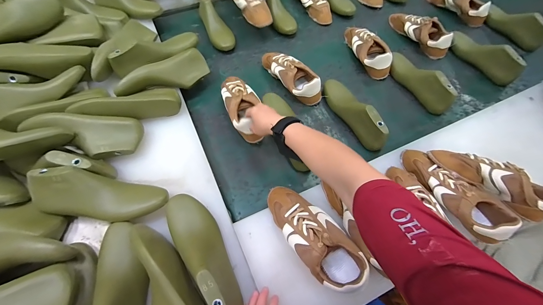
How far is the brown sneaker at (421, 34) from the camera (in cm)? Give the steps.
Opposite edges: (391, 14), (444, 56)
Physical size parallel to the image plane ≈ 24.3 cm
Size in pixels = √((444 − 391)² + (56 − 14)²) = 68 px
Focal length ≈ 240 px
Depth = focal length × physical size / size in pixels = 240 × 24.3 / 68 = 85.8 cm
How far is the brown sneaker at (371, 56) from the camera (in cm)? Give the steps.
Opposite edges: (348, 27), (385, 78)
Physical size parallel to the image plane ≈ 20.9 cm
Size in pixels = √((385 − 348)² + (78 − 27)²) = 63 px
Depth = focal length × physical size / size in pixels = 240 × 20.9 / 63 = 79.6 cm
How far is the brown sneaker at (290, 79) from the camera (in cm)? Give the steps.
Opposite edges: (265, 53), (319, 102)
Physical size parallel to the image plane ≈ 22.5 cm
Size in pixels = √((319 − 265)² + (102 − 53)²) = 73 px
Depth = focal length × physical size / size in pixels = 240 × 22.5 / 73 = 74.0 cm
